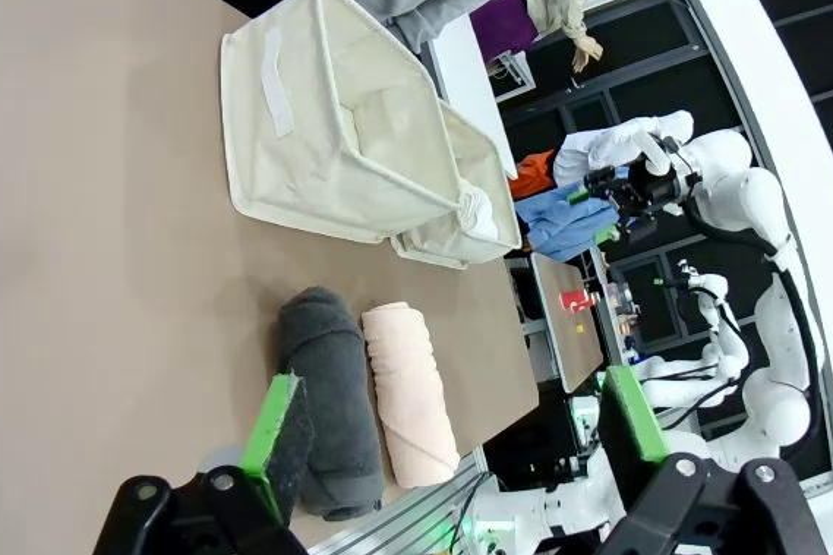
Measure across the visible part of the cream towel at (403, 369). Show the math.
True size ≈ 21.2 cm
Edges: (389, 303), (429, 485)
Apparent size = √((429 - 389)² + (485 - 303)²) = 186 px
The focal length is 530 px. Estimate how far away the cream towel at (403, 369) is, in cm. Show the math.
Depth = focal length × true size / apparent size = 530 × 21.2 / 186 = 60.4 cm
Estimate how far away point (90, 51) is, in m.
0.352
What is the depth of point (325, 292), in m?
0.477
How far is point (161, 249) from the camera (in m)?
0.382
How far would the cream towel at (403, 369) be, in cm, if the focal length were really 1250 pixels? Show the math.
Depth = focal length × true size / apparent size = 1250 × 21.2 / 186 = 142.5 cm
